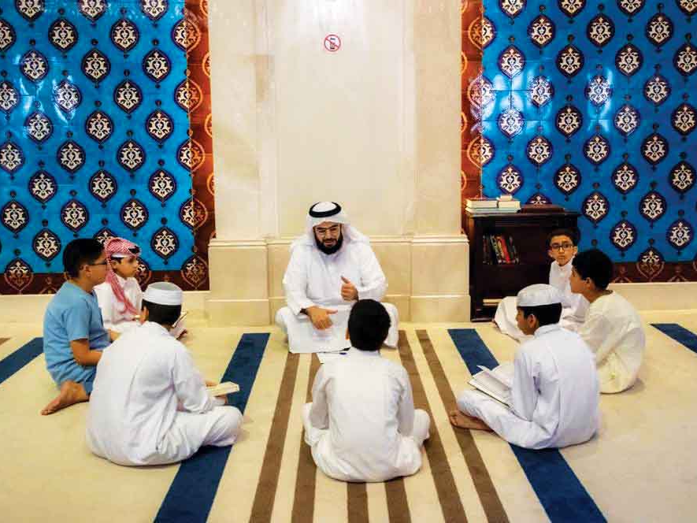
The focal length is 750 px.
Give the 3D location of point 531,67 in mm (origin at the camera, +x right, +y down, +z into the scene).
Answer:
(1524, -1619, 6303)

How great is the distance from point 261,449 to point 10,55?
13.8 ft

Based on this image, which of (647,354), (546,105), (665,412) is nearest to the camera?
(665,412)

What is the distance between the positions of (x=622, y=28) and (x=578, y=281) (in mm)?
2855

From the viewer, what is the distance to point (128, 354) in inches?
136

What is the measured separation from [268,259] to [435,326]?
1468mm

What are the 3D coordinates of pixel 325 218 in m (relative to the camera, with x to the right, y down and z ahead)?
(-0.17, -0.31, 5.49)

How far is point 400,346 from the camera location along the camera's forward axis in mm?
5608

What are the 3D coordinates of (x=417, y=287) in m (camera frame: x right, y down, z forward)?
(0.56, 0.21, 6.20)

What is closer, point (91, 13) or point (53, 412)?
point (53, 412)

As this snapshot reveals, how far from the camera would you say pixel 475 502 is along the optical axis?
329cm

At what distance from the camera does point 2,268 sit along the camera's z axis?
6.44 meters

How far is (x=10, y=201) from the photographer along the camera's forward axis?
6.35 m

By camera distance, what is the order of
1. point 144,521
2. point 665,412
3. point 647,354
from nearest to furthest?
point 144,521
point 665,412
point 647,354

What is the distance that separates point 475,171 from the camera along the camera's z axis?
6.44 metres

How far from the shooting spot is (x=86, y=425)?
3985 millimetres

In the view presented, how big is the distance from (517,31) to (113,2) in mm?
3343

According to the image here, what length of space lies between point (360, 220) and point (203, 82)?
1.75m

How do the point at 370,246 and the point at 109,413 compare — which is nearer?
the point at 109,413

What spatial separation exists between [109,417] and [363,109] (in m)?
3.45

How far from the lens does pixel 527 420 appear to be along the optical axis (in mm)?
3747

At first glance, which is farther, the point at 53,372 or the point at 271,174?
the point at 271,174

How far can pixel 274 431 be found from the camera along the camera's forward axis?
4.07 m
